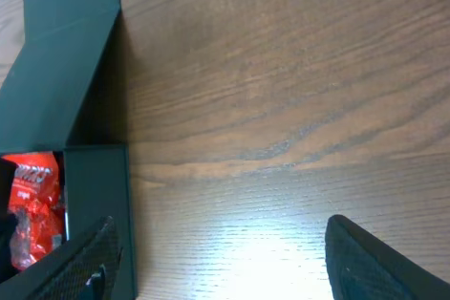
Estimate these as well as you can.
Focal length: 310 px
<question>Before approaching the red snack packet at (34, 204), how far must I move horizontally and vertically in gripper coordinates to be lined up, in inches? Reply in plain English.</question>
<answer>The sideways and vertical offset from the gripper's axis to the red snack packet at (34, 204) is 7.9 inches to the left and 5.7 inches down.</answer>
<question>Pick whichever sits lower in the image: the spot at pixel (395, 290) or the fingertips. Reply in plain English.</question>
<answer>In the image, the spot at pixel (395, 290) appears lower than the fingertips.</answer>
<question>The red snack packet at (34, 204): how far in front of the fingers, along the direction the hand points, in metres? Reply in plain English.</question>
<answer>Only counting the approach direction, the red snack packet at (34, 204) is forward of the fingertip plane by 0.195 metres.</answer>
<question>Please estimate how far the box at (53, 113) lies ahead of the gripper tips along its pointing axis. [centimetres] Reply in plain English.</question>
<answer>In the pointing direction, the distance still to close between the jaws and the box at (53, 113) is 23.2 centimetres.</answer>
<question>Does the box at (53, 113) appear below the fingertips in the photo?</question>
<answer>No.</answer>
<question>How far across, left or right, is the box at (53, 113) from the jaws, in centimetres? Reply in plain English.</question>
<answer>To line the gripper up with the box at (53, 113), it needs to move 17.6 centimetres to the left.</answer>
